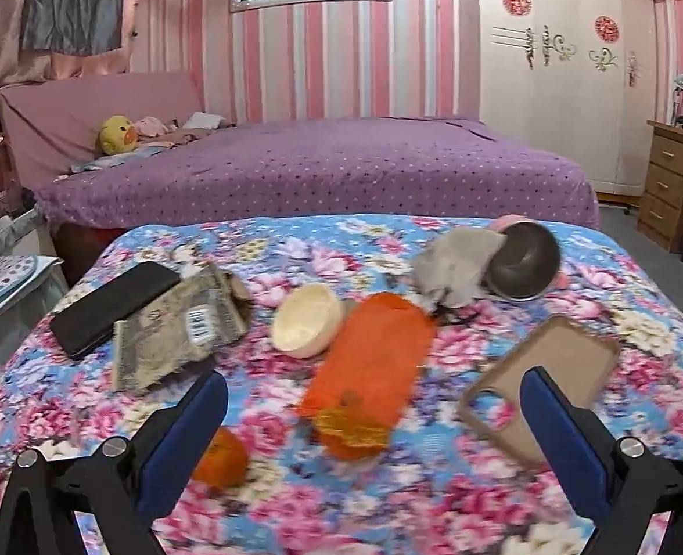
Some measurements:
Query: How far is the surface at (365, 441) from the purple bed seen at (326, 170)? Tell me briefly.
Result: The distance is about 897 millimeters.
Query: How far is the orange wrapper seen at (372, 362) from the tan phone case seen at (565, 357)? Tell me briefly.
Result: The distance is about 151 millimeters.
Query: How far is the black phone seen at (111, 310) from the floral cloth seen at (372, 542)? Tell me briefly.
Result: The distance is about 305 millimeters.
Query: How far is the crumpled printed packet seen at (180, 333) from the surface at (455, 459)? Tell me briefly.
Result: The distance is about 205 millimeters.
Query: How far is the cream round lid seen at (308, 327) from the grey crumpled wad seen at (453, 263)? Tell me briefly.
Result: The distance is about 137 millimeters.
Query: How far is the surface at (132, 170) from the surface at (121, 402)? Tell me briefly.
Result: The distance is about 1245 millimeters.
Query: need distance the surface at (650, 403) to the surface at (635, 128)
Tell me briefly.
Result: The distance is about 2887 millimeters.
